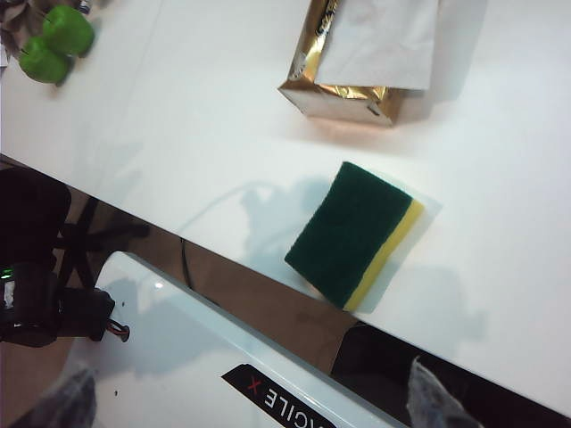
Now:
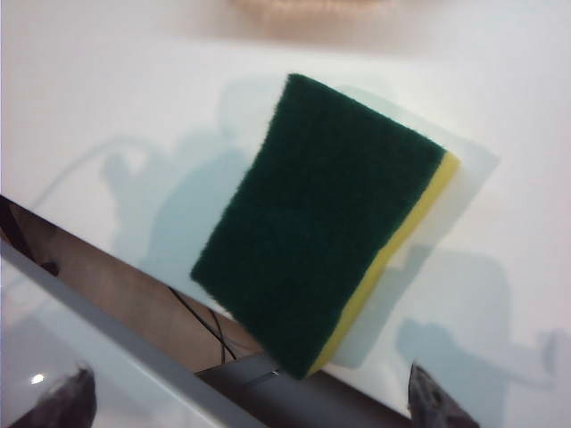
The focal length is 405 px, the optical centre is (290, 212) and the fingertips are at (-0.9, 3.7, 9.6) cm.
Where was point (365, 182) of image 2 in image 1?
[376, 212]
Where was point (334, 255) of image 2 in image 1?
[361, 246]
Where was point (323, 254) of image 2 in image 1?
[355, 246]
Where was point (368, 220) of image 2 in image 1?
[377, 229]
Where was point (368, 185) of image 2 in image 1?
[378, 213]
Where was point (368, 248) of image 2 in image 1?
[377, 242]
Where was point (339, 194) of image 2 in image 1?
[364, 217]
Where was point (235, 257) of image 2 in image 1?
[309, 248]
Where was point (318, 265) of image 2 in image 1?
[353, 251]
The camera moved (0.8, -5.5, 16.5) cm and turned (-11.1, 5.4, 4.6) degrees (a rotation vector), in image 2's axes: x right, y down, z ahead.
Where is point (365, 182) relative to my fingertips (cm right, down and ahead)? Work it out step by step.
Match in image 1: (376, 212)
Lens distortion: small
Corrected for the turn = (376, 212) rotated by (11.1, -5.4, -4.6) degrees = (335, 128)
Disparity in y = 128 - 182 = -54 px
Pixels from centre = 128 - 212 = -84 px
Depth = (focal length × move down - pixels from centre × move ahead) / disparity = (405 × (-5.5) - (-84) × 16.5) / (-54) = (-2227.5 - (-1386)) / (-54) = -841.5 / (-54) = 15.6 cm
Right of the camera = (x - centre x) × depth / focal length = (365 - 290) × 15.6 / 405 = 2.9 cm
Down from the camera = (y - centre y) × depth / focal length = (182 - 212) × 15.6 / 405 = -1.2 cm
From the fingertips = (right, down, depth) - fingertips = (2.9, -1.2, 15.6) - (-0.9, 3.7, 9.6) = (3.8, -4.9, 6.0) cm
Between the fingers? no
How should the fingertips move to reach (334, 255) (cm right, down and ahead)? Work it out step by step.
Match in image 1: (361, 246)
Lens distortion: small
Corrected for the turn = (361, 246) rotated by (11.1, -5.4, -4.6) degrees = (322, 163)
Disparity in y = 163 - 255 = -92 px
Pixels from centre = 163 - 212 = -49 px
Depth = (focal length × move down - pixels from centre × move ahead) / disparity = (405 × (-5.5) - (-49) × 16.5) / (-92) = (-2227.5 - (-808.5)) / (-92) = -1419 / (-92) = 15.4 cm
Right of the camera = (x - centre x) × depth / focal length = (334 - 290) × 15.4 / 405 = 1.7 cm
Down from the camera = (y - centre y) × depth / focal length = (255 - 212) × 15.4 / 405 = 1.6 cm
From the fingertips = (right, down, depth) - fingertips = (1.7, 1.6, 15.4) - (-0.9, 3.7, 9.6) = (2.6, -2.1, 5.8) cm
Between the fingers? no
